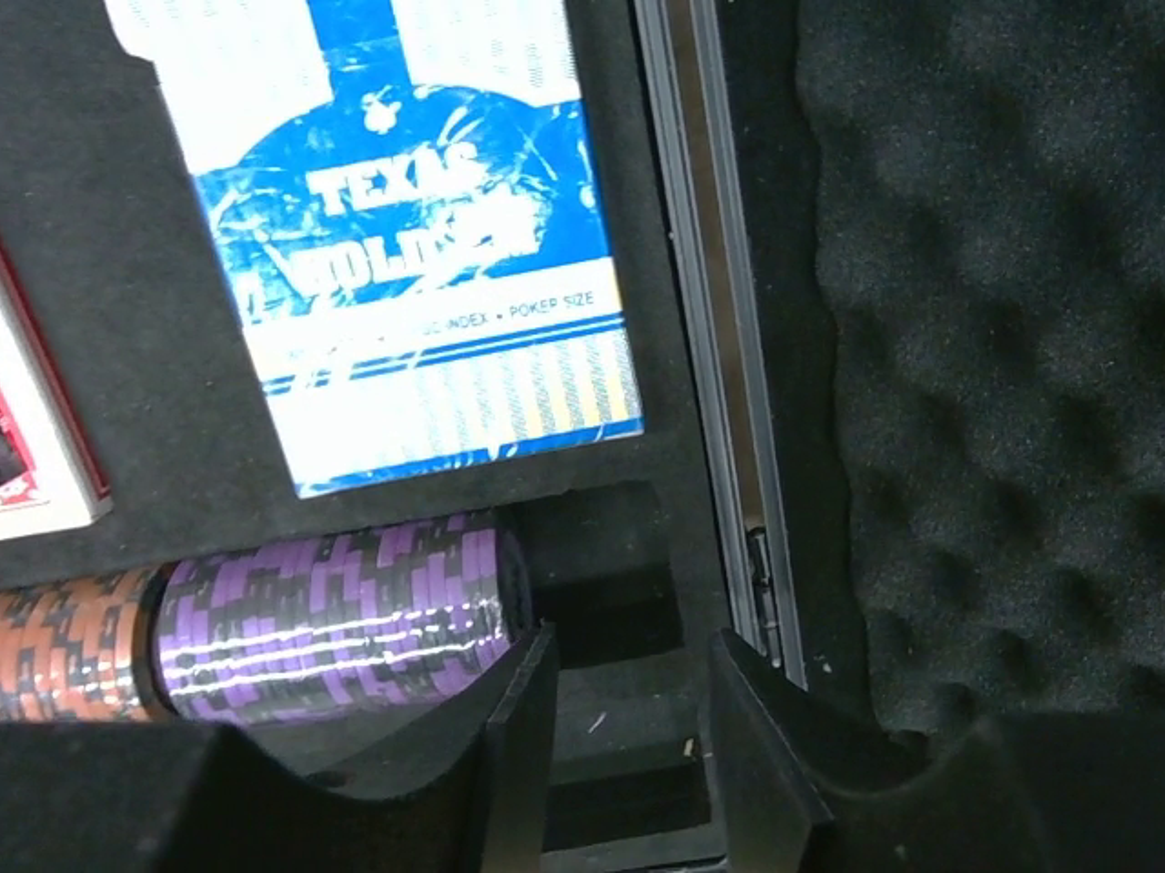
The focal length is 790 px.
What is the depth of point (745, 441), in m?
0.153
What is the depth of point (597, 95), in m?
0.132
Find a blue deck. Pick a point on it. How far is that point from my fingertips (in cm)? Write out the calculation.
Where the fingertips would meet: pixel (631, 641), depth ≈ 14.6 cm
Blue deck: pixel (405, 237), depth ≈ 13.2 cm
Forward = object depth − fingertip depth = 13.2 − 14.6 = -1.4 cm
Right of the fingertips ≈ -3.8 cm
Down from the fingertips ≈ -7.1 cm
Total distance = √(forward² + right² + down²) = √((-1.4)² + (-3.8)² + (-7.1)²) = 8.2 cm
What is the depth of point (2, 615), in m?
0.157
